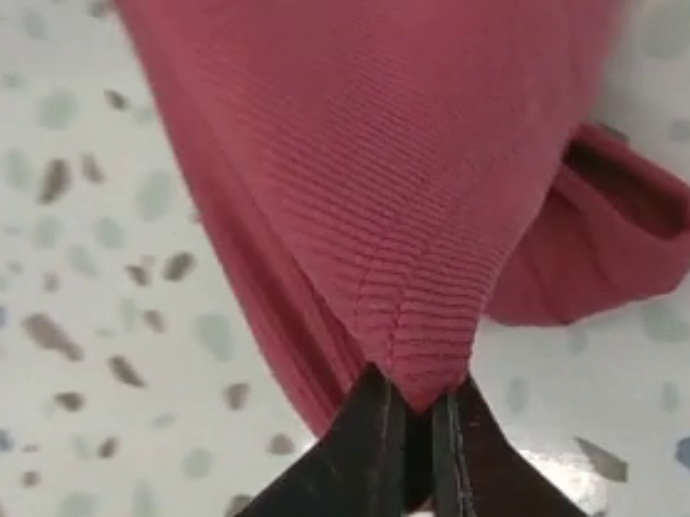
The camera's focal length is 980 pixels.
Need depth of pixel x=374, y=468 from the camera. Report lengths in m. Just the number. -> 0.099
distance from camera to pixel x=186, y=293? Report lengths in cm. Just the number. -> 35.6
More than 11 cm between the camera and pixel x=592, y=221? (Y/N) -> Y
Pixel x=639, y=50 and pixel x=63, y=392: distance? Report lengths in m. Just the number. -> 0.251
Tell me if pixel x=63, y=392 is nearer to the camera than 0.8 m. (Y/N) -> Y
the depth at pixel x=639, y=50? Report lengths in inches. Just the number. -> 10.7
